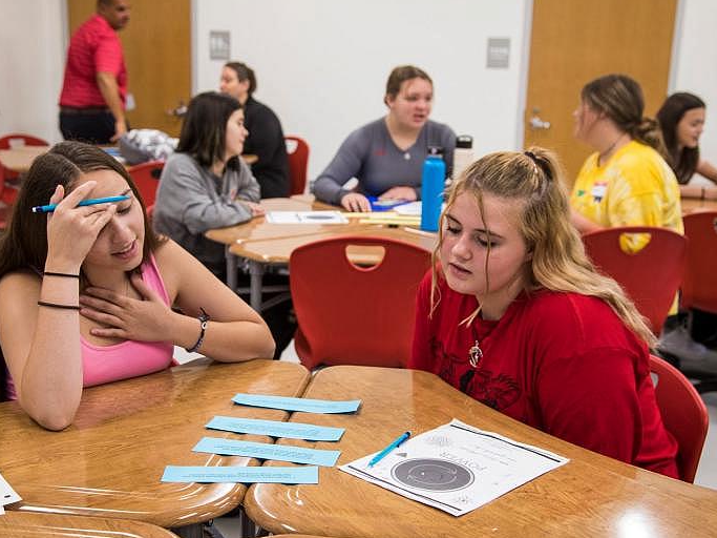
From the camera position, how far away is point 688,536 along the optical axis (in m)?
1.07

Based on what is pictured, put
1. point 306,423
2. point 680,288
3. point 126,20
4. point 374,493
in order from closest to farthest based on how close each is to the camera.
1. point 374,493
2. point 306,423
3. point 680,288
4. point 126,20

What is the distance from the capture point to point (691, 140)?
4187mm

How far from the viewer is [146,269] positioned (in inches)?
67.3

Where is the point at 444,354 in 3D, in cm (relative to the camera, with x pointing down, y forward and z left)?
(18, 169, -18)

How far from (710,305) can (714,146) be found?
10.3ft

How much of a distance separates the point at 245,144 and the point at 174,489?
367 cm

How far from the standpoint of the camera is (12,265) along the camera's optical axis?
1.54m

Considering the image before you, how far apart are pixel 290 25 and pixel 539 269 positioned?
510 cm

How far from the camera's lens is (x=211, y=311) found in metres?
1.78

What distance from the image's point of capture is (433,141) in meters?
3.79

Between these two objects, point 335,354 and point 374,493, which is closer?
point 374,493

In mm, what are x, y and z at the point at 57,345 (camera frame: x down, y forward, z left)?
(133, 1402, 526)

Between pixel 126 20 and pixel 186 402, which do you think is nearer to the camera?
pixel 186 402

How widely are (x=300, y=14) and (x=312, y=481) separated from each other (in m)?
5.49

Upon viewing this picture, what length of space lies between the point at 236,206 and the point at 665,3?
4134 millimetres

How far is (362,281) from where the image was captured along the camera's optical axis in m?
2.30

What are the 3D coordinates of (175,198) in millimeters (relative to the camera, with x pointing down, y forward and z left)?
(-265, 3013, 683)

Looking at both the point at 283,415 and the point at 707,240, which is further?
the point at 707,240

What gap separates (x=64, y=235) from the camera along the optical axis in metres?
1.43

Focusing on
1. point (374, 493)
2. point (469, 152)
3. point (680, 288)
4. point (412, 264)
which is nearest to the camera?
point (374, 493)

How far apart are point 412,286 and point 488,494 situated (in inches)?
45.6

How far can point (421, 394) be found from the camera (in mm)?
1529
